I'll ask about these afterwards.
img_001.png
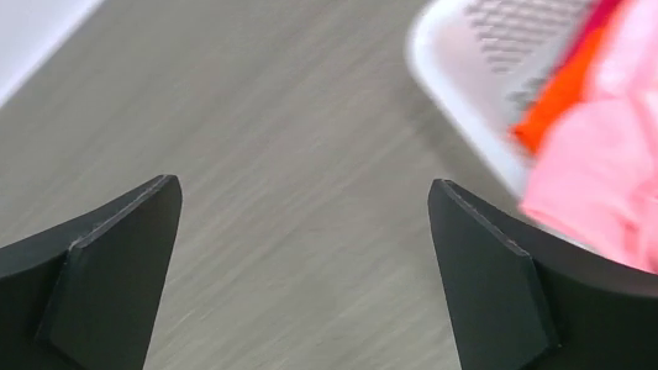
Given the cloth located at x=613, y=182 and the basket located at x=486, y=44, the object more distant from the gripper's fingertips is the basket.
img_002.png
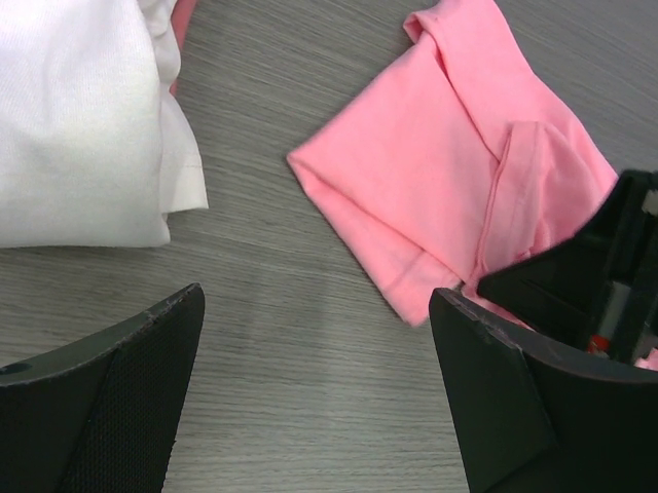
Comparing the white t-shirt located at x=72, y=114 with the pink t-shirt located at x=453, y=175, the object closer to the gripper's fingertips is the white t-shirt.
